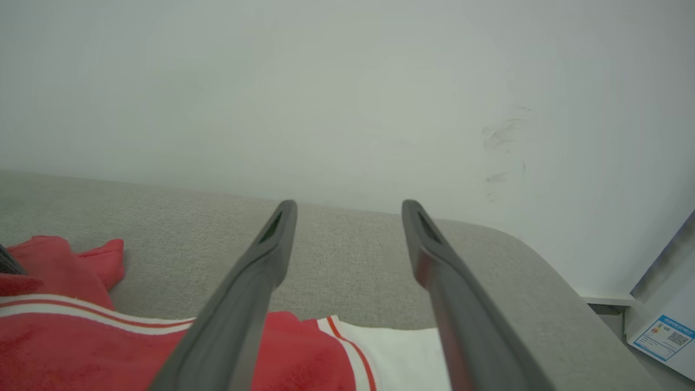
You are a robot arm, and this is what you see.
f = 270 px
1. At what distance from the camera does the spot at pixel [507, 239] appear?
about 41.0 cm
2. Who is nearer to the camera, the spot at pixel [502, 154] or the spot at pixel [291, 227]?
the spot at pixel [291, 227]
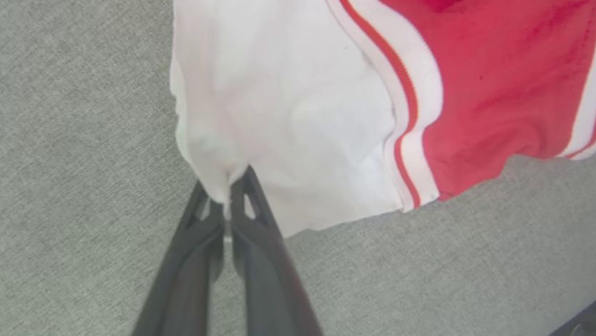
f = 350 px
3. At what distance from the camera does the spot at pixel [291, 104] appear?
about 14.8 cm
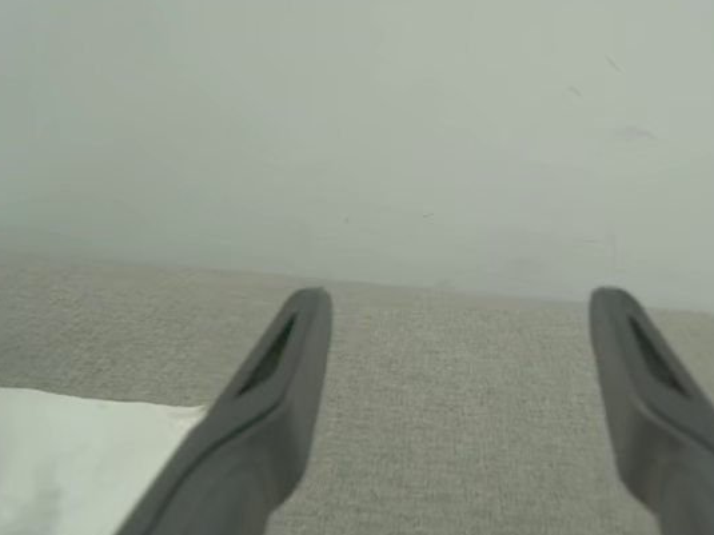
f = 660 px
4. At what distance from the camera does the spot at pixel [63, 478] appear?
about 25.7 cm
